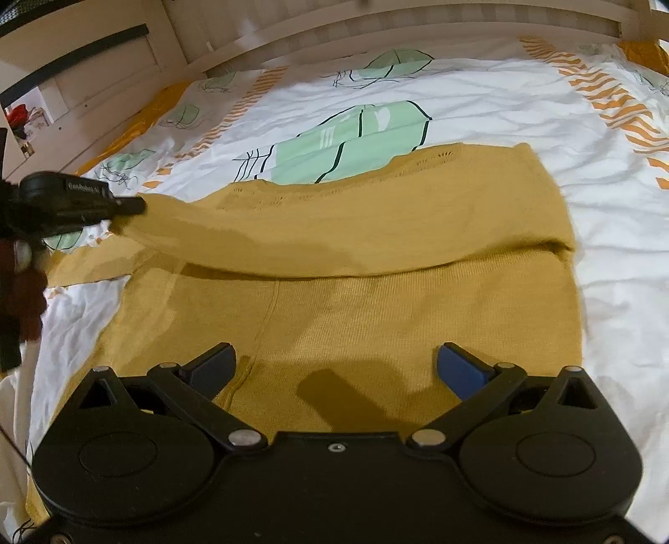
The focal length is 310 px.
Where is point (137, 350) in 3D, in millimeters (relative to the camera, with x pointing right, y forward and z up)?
(-160, 206, -60)

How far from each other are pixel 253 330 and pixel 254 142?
0.375 metres

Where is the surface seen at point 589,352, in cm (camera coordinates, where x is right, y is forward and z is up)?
(12.1, 11.1, -3.8)

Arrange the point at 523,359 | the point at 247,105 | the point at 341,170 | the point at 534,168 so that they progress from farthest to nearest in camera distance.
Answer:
the point at 247,105, the point at 341,170, the point at 534,168, the point at 523,359

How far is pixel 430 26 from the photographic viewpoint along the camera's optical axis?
0.726 meters

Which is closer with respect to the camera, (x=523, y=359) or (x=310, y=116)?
(x=523, y=359)

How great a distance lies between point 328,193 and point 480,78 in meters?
0.378

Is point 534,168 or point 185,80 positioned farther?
point 185,80

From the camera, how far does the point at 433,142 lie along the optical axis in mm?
294

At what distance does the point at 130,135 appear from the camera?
756mm

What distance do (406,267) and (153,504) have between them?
169 millimetres

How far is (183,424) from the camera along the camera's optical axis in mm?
56

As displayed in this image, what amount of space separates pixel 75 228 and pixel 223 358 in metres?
0.192

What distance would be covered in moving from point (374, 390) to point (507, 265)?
10.0 cm

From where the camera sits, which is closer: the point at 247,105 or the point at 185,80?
the point at 247,105

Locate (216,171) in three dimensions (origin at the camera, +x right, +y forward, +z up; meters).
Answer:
(-0.184, 0.429, 0.155)

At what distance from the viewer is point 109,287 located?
0.983 feet

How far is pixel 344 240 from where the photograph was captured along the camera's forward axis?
0.717 feet

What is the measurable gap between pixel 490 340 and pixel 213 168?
1.541 ft

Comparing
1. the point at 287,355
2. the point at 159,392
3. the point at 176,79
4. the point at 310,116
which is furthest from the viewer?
the point at 176,79

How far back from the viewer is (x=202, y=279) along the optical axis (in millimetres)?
243

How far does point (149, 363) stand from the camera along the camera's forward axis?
0.192m

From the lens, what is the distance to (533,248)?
159 millimetres
